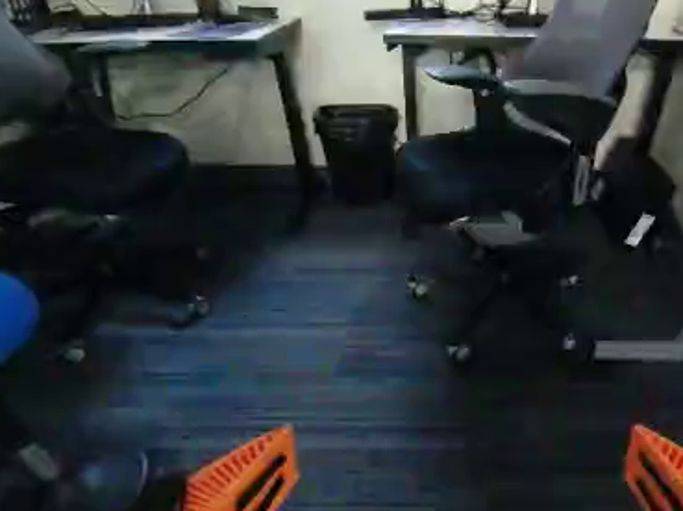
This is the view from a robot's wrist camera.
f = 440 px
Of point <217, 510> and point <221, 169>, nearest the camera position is point <217, 510>.
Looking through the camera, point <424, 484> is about 1.00 m away.
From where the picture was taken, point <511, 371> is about 1.26 m away.
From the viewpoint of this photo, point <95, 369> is 1.56 m away.
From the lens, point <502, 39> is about 1.65 m away.
